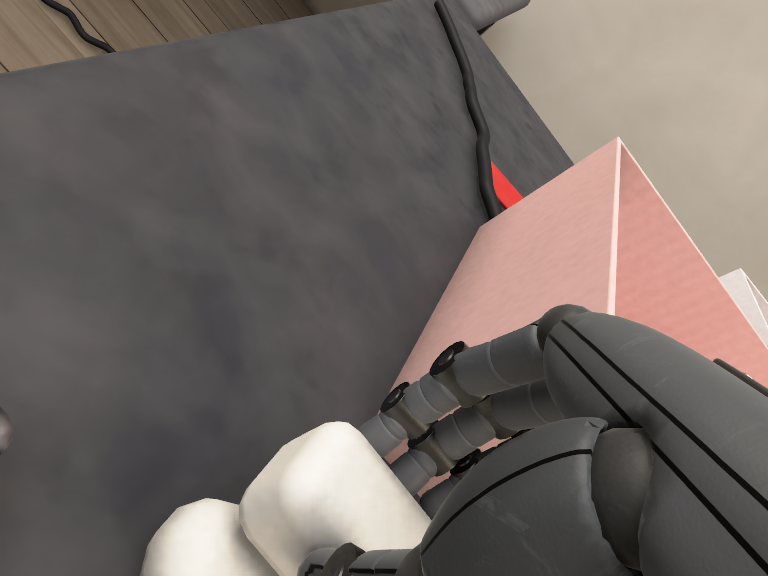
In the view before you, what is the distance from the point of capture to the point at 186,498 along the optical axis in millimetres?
180

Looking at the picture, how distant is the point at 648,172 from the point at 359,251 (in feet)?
6.182

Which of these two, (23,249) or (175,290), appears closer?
(23,249)

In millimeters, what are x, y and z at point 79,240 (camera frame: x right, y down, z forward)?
(-109, -17, 195)

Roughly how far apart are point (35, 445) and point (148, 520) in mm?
40

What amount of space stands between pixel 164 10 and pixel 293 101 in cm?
137.4

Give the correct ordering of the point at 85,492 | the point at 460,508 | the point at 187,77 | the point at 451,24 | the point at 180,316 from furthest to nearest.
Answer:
1. the point at 451,24
2. the point at 187,77
3. the point at 180,316
4. the point at 85,492
5. the point at 460,508

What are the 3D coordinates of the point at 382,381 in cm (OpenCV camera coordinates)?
(-0.1, 4.7, 27.3)

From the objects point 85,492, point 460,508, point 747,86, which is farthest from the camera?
point 747,86

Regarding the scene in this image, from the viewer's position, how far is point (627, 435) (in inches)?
3.01

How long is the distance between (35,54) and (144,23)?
0.345 metres

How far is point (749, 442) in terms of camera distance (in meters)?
0.064

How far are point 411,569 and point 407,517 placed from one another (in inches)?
2.30

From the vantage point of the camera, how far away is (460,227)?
414 millimetres

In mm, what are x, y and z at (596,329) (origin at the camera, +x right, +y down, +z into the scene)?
(39, 8, 101)

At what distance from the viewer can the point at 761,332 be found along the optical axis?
51.7cm

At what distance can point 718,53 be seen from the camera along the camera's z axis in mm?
1667

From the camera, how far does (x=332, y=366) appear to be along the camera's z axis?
0.253 meters

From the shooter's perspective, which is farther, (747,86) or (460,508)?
(747,86)

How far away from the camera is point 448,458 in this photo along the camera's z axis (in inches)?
6.44

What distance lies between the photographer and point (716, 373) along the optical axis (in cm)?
8.0

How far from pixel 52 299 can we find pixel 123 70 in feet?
0.404

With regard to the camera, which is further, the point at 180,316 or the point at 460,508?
the point at 180,316
